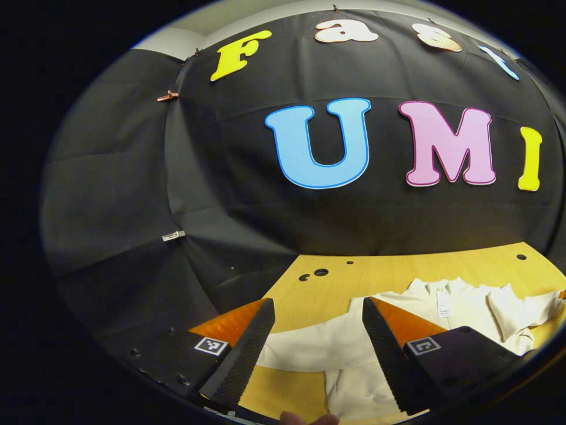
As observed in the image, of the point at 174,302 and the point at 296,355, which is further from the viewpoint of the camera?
the point at 174,302

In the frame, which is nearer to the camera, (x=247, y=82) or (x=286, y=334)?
(x=286, y=334)

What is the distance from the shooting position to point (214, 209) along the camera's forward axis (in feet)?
2.356

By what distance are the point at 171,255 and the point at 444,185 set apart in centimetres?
98.4

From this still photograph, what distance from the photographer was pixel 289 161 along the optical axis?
1.838 feet

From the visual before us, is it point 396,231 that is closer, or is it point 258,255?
point 396,231

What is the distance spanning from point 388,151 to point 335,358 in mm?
594

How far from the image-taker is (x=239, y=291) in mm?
748

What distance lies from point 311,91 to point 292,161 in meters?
0.257

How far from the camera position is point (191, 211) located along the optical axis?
68.5cm

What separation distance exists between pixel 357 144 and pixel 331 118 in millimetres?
115

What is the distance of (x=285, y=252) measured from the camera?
2.519ft

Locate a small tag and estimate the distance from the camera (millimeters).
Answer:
[444,302], 292 millimeters

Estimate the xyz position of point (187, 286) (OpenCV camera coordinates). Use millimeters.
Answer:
(-404, 329, 645)

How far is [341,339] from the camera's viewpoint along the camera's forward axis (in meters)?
0.303

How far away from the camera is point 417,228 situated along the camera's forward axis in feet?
1.656

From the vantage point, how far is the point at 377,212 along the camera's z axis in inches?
21.18

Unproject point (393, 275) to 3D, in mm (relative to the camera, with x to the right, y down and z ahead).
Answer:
(346, 232, 497)
